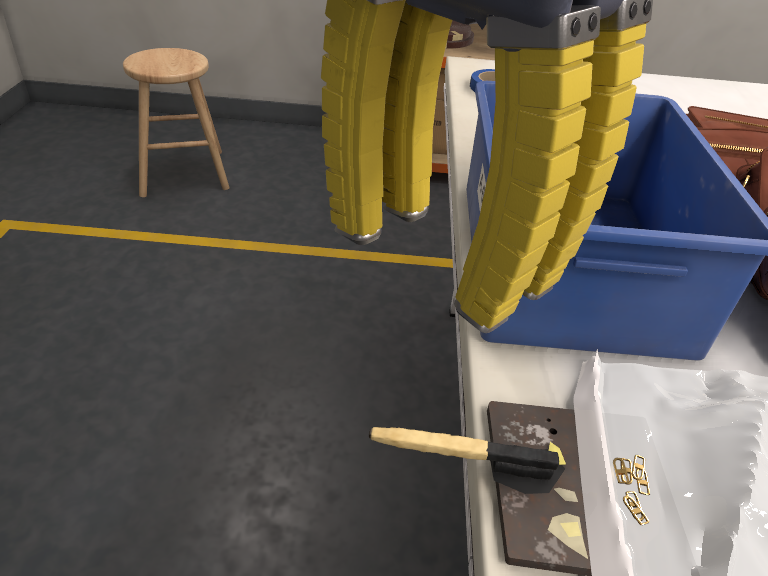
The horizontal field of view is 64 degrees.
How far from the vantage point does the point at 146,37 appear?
2.708 m

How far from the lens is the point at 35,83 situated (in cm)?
285.8

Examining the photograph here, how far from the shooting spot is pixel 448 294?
2007mm

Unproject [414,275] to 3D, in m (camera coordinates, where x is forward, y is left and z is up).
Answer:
(2.073, -0.102, 0.042)

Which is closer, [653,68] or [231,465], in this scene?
[231,465]

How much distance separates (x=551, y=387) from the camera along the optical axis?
27.57 inches

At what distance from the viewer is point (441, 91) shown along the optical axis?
238.6 centimetres

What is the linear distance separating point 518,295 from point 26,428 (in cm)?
160.5

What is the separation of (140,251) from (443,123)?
4.095 ft

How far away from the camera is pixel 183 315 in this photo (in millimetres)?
1845

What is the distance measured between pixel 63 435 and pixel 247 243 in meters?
0.885

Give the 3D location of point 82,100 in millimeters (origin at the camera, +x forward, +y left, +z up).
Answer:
(2898, 1414, 880)

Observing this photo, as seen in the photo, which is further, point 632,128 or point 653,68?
point 653,68

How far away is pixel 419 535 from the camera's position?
1.352 meters

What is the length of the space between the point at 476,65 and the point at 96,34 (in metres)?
1.994

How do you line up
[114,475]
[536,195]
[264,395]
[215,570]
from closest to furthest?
1. [536,195]
2. [215,570]
3. [114,475]
4. [264,395]

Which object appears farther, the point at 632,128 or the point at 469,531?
the point at 632,128

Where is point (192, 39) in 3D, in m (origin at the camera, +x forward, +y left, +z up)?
(2.702, 0.838, 1.087)

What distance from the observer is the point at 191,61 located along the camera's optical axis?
2.230m

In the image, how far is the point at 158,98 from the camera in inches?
113.03

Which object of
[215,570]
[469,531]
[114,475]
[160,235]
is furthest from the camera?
[160,235]

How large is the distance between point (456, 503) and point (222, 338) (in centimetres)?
80.8

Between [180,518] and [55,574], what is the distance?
0.251 m
